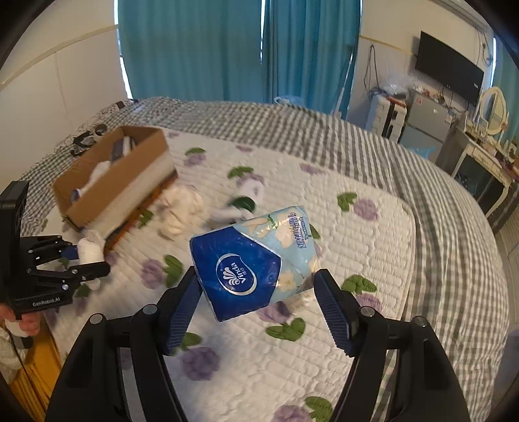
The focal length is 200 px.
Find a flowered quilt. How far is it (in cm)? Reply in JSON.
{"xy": [357, 234], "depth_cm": 26.6}
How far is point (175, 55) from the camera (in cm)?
85.9
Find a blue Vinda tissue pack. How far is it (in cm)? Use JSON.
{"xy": [250, 266], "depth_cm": 10.9}
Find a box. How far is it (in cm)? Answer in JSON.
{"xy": [114, 182], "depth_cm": 23.9}
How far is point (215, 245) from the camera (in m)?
0.108
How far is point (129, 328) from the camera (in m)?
0.063
